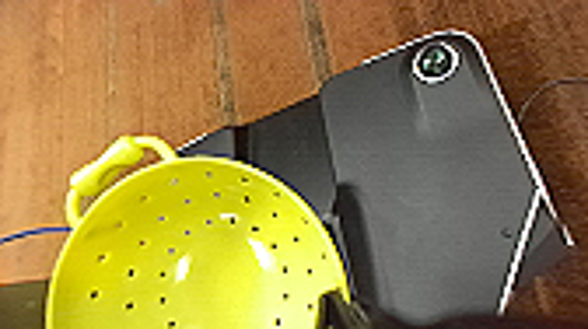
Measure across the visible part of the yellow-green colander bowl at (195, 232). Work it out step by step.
True size: about 11.8 cm
Edges: (71, 232), (327, 232)
Size in the image = 327 - 71 = 256 px
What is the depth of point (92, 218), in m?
0.147
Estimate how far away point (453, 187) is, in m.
0.395
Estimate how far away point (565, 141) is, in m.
0.582
